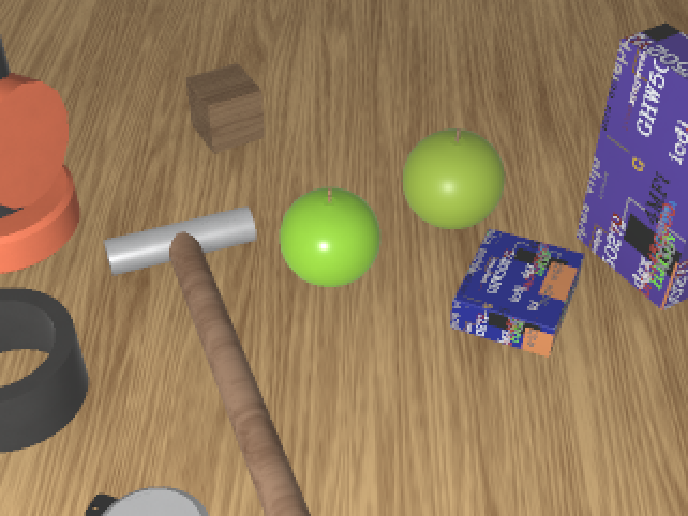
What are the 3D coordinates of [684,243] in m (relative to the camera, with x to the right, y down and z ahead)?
(0.225, -0.010, 0.663)

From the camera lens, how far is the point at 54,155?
72.9 centimetres

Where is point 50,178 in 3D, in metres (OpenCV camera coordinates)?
(-0.217, -0.058, 0.732)

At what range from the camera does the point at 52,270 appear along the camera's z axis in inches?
29.05

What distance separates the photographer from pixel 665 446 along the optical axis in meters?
0.62

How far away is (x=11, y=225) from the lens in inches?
28.42

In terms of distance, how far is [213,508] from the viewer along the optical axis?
1.921 ft

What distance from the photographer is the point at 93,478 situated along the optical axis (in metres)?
0.60

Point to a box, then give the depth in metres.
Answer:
(669, 161), 0.649 metres

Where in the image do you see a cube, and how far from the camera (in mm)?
[226,108], 820 mm

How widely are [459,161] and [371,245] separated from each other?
0.305 ft

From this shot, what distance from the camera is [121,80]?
0.93 m

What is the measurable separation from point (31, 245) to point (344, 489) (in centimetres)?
30.4

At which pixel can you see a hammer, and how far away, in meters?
(230, 365), 0.636 meters

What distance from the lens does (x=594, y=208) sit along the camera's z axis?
0.73 meters
